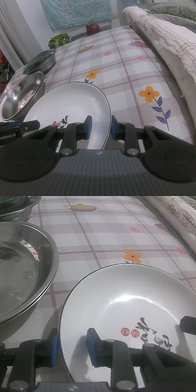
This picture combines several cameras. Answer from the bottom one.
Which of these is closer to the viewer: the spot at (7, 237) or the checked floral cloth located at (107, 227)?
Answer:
The spot at (7, 237).
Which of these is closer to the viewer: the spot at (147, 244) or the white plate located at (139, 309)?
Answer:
The white plate located at (139, 309).
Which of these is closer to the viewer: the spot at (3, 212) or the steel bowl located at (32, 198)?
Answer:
The spot at (3, 212).
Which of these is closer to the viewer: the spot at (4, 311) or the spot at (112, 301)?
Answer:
The spot at (4, 311).
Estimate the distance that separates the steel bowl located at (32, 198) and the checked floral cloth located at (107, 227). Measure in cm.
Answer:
16.3 centimeters.
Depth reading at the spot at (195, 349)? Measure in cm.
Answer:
18.4 centimeters.
